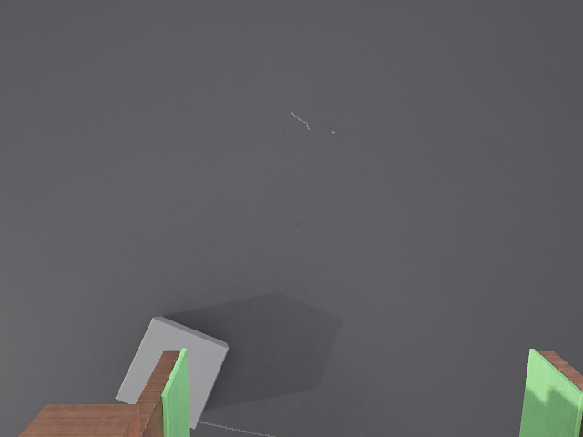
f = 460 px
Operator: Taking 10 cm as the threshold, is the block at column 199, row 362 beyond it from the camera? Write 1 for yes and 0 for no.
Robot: 1
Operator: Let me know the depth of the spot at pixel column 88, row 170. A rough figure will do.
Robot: 20 cm
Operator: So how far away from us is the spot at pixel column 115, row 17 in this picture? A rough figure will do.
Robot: 22 cm
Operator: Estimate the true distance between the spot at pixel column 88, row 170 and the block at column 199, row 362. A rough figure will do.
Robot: 10 cm
